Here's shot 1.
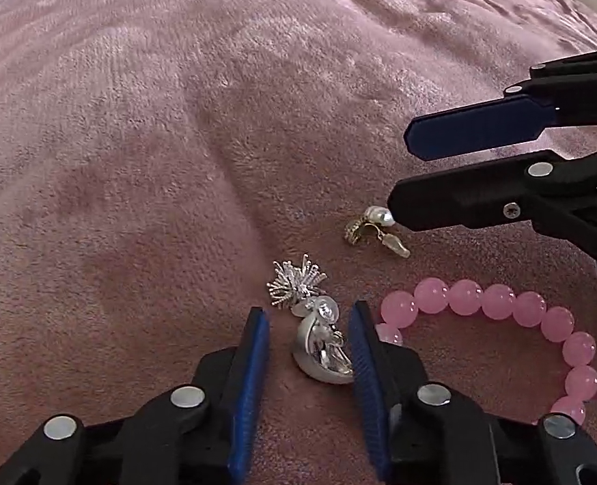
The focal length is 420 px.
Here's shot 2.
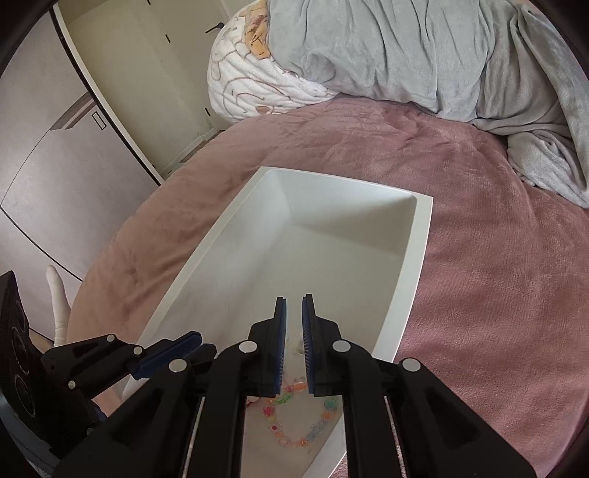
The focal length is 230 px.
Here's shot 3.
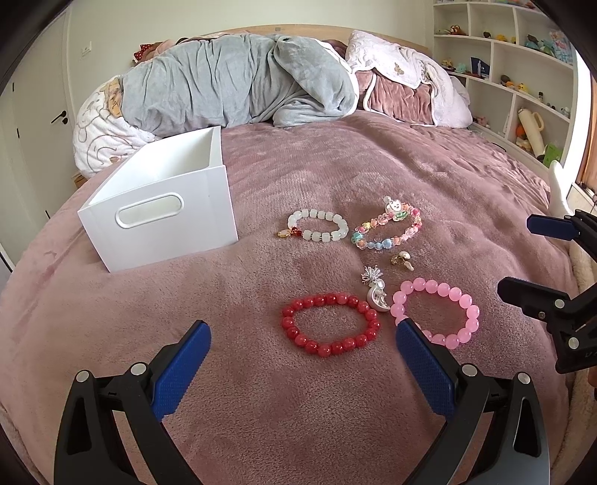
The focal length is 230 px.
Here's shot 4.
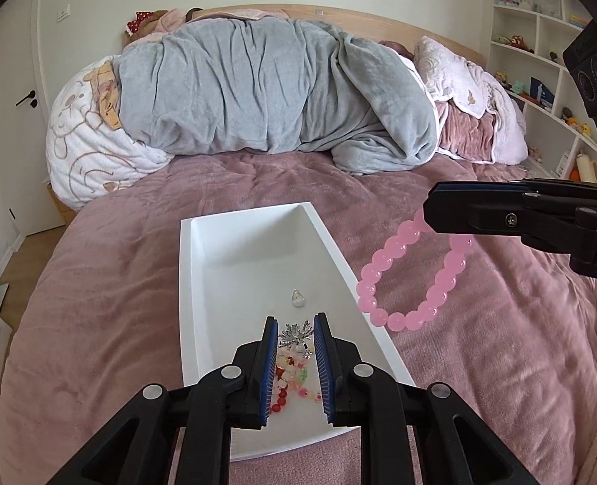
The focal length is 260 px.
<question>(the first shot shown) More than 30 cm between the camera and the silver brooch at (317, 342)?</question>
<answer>No.</answer>
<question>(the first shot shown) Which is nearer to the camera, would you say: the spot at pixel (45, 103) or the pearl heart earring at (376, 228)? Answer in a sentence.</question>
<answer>Of the spot at pixel (45, 103) and the pearl heart earring at (376, 228), the camera is closer to the pearl heart earring at (376, 228).</answer>
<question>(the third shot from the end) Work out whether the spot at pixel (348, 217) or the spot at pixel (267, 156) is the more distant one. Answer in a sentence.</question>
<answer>Comparing the spot at pixel (267, 156) and the spot at pixel (348, 217), the more distant object is the spot at pixel (267, 156).</answer>
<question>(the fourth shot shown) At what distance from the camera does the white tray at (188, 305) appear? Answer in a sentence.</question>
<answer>Looking through the camera, the white tray at (188, 305) is about 22.2 cm away.</answer>
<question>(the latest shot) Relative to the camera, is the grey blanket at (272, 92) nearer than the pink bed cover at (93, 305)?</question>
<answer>No.</answer>
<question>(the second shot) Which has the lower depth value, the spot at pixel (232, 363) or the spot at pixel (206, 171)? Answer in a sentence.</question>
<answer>From the camera's viewpoint, the closer of the spot at pixel (232, 363) and the spot at pixel (206, 171) is the spot at pixel (232, 363).</answer>
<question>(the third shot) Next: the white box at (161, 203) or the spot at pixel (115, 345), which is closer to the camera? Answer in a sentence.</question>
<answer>The white box at (161, 203) and the spot at pixel (115, 345) differ in depth, and the closer of them is the spot at pixel (115, 345).</answer>
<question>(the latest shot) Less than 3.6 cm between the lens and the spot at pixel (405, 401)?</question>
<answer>No.</answer>
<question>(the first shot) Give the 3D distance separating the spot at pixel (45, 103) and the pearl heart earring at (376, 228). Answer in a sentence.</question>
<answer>In the real scene, the spot at pixel (45, 103) and the pearl heart earring at (376, 228) are separated by 19.1 cm, point to point.</answer>
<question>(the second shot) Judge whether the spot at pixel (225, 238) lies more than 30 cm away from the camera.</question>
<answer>No.</answer>
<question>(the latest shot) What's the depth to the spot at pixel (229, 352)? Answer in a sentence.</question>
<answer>The z-distance from the camera to the spot at pixel (229, 352) is 28.6 cm.</answer>
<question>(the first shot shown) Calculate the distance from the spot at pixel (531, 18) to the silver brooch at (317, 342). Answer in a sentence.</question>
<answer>The actual distance between the spot at pixel (531, 18) and the silver brooch at (317, 342) is close to 63.0 cm.</answer>
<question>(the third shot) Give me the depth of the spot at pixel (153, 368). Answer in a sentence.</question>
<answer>The spot at pixel (153, 368) lies at roughly 6.5 cm from the camera.</answer>
